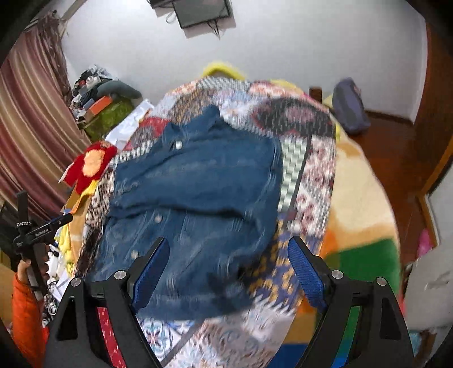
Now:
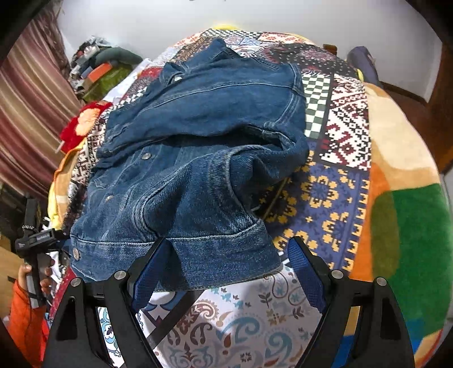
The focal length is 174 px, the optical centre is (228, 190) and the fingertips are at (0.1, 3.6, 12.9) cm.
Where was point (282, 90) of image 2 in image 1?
[262, 172]
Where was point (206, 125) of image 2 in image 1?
[203, 204]
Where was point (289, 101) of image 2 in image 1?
[266, 183]
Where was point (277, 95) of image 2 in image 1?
[258, 177]
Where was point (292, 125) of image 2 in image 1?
[267, 206]
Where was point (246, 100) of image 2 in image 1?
[233, 184]
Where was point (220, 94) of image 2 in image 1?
[214, 176]
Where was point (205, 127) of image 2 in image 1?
[203, 205]
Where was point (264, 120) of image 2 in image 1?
[245, 205]
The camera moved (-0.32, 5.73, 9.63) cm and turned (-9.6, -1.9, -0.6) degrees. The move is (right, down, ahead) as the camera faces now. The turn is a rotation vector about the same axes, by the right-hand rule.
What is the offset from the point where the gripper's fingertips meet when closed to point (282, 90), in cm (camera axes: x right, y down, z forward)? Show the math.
Same point in image 1: (262, 172)
Lens distortion: too large to triangulate
Estimated depth ≈ 22.2 cm
Right of the camera ≈ 8.1 cm
Down from the camera ≈ -15.0 cm
Offset = (right, down, depth) - fingertips = (8.1, -15.0, 22.2) - (0.1, 3.6, 12.9) = (8.0, -18.6, 9.3) cm
Is that point where the fingertips would close? no
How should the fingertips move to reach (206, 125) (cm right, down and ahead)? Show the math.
Same point in image 1: (203, 204)
Lens distortion: small
Corrected for the turn = (203, 204) rotated by (9.6, 1.9, 0.6) degrees = (209, 175)
Shift in y = 175 - 125 = 50 px
Pixels from centre = 175 - 190 = -15 px
Depth = (focal length · move down - pixels from centre · move ahead) / shift = (174 · 5.73 - (-15) · 9.63) / 50 = (997.02 - (-144.45)) / 50 = 1141.47 / 50 = 22.8 cm
Right of the camera ≈ -3.1 cm
Down from the camera ≈ -9.0 cm
Offset = (right, down, depth) - fingertips = (-3.1, -9.0, 22.8) - (0.1, 3.6, 12.9) = (-3.2, -12.6, 9.9) cm
Is that point where the fingertips would close? no
